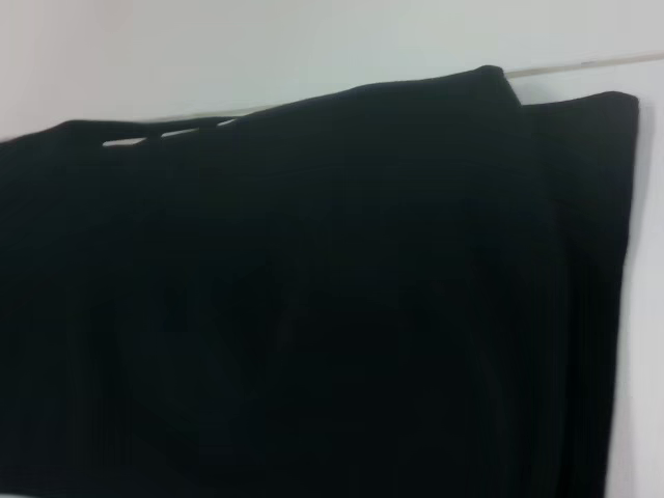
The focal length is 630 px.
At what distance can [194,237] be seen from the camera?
0.339 meters

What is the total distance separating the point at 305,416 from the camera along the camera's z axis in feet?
0.843

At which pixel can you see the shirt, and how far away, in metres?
(311, 311), 0.284 metres

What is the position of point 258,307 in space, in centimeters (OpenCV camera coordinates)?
(-3.8, 2.7, 29.8)

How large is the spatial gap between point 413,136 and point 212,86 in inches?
6.30

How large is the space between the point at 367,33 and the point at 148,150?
15.4 centimetres

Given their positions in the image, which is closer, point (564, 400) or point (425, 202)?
point (564, 400)

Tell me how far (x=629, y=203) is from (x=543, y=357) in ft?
0.246

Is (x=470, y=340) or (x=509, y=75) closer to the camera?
(x=470, y=340)

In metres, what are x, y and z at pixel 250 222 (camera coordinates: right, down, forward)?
(-0.046, -0.015, 0.330)

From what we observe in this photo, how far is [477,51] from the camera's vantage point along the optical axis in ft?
1.112

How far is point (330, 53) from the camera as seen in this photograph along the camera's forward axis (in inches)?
15.23

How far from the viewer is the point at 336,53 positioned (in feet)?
1.262

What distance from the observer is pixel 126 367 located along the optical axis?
0.305 m

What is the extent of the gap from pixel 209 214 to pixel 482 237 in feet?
0.499

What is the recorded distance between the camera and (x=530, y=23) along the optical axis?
336 mm

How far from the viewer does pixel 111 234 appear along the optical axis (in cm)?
36.4
